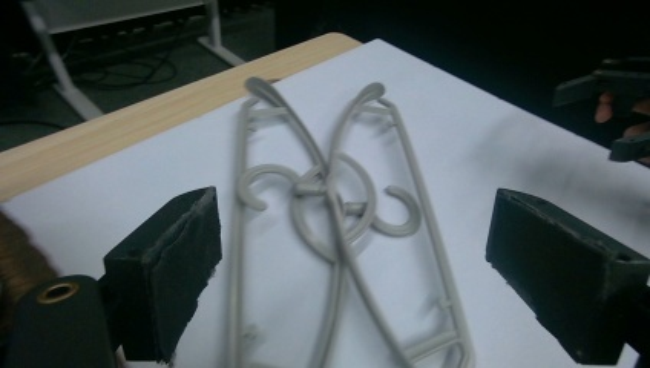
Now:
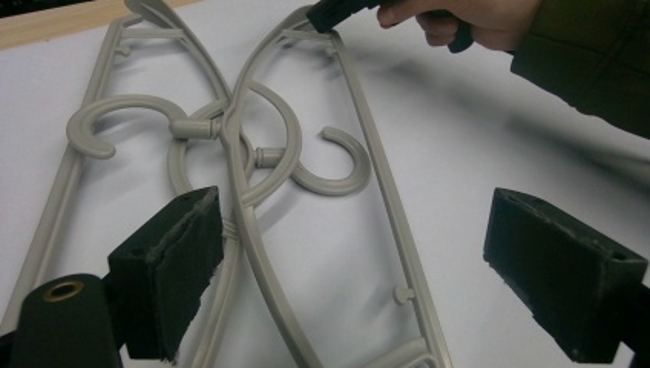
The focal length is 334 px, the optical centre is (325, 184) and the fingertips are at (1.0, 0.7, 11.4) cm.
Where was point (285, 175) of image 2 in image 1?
[368, 223]
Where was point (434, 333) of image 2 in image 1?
[463, 327]
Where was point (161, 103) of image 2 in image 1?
[285, 170]
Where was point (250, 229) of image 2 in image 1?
[351, 258]
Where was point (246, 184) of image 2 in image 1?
[345, 229]
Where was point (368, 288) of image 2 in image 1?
[421, 298]
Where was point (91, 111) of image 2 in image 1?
[247, 177]
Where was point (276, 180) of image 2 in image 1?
[363, 226]
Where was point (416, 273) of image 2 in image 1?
[452, 288]
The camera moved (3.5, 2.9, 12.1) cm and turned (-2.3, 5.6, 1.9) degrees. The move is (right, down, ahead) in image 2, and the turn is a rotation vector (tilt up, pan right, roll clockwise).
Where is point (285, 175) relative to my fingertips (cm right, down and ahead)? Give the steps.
Match in image 1: (368, 223)
Lens distortion: small
With the camera's turn undone = (368, 223) rotated by (2.3, -5.6, -1.9) degrees = (336, 208)
Disparity in x = 336 - 285 = 51 px
Pixels from centre = 336 - 325 = 11 px
Depth = (focal length · move right - pixels from centre · move ahead) / disparity = (334 · 3.5 - 11 · 12.1) / 51 = (1169 - 133.1) / 51 = 1035.9 / 51 = 20.3 cm
Right of the camera = (x - centre x) · depth / focal length = (285 - 325) · 20.3 / 334 = -2.4 cm
Down from the camera = (y - centre y) · depth / focal length = (175 - 184) · 20.3 / 334 = -0.5 cm
Offset = (right, down, depth) - fingertips = (-2.4, -0.5, 20.3) - (1.0, 0.7, 11.4) = (-3.4, -1.2, 8.9) cm
Between the fingers? no
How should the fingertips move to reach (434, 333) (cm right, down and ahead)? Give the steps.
Match in image 1: (463, 327)
Lens distortion: small
With the camera's turn undone = (463, 327) rotated by (2.3, -5.6, -1.9) degrees = (429, 303)
Disparity in y = 303 - 333 = -30 px
Pixels from centre = 303 - 184 = 119 px
Depth = (focal length · move down - pixels from centre · move ahead) / disparity = (334 · 2.9 - 119 · 12.1) / (-30) = (968.6 - 1439.9) / (-30) = -471.3 / (-30) = 15.7 cm
Right of the camera = (x - centre x) · depth / focal length = (434 - 325) · 15.7 / 334 = 5.1 cm
Down from the camera = (y - centre y) · depth / focal length = (333 - 184) · 15.7 / 334 = 7.0 cm
Offset = (right, down, depth) - fingertips = (5.1, 7.0, 15.7) - (1.0, 0.7, 11.4) = (4.1, 6.3, 4.3) cm
Between the fingers? no
